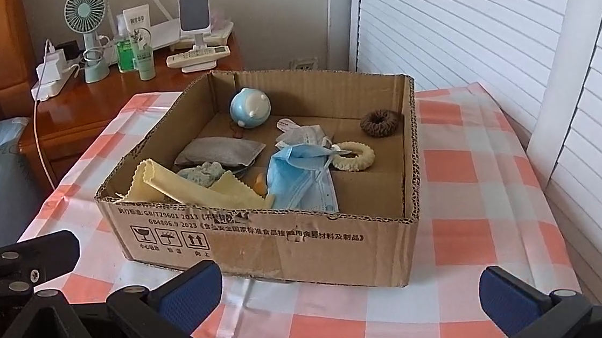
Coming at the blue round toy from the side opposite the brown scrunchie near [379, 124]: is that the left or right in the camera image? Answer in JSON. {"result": "left"}
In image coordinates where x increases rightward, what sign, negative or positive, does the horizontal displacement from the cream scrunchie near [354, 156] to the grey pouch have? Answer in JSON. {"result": "negative"}
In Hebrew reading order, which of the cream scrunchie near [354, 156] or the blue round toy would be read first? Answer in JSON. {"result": "the cream scrunchie"}
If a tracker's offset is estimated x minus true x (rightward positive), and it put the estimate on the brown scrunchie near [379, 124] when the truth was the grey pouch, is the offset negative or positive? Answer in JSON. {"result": "positive"}
